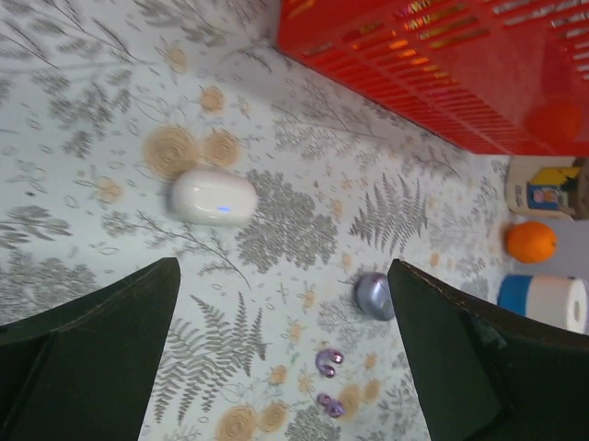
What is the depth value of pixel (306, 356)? About 0.360 m
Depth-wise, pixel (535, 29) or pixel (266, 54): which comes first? Pixel (535, 29)
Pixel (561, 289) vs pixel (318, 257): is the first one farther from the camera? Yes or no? Yes
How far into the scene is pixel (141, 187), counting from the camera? About 0.252 m
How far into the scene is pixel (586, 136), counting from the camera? About 0.366 m
